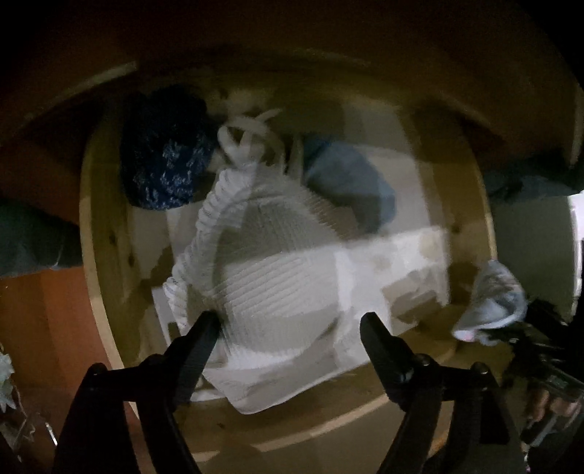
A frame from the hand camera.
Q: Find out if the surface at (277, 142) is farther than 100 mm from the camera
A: Yes.
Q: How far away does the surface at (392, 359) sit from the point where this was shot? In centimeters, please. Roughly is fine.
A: About 7 cm.
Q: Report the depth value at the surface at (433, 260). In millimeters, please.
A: About 238 mm.
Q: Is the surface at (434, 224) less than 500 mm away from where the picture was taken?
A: Yes.
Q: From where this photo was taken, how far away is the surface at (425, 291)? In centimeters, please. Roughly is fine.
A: About 23 cm.
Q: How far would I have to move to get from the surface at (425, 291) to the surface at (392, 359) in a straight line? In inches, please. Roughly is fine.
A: About 8 in.
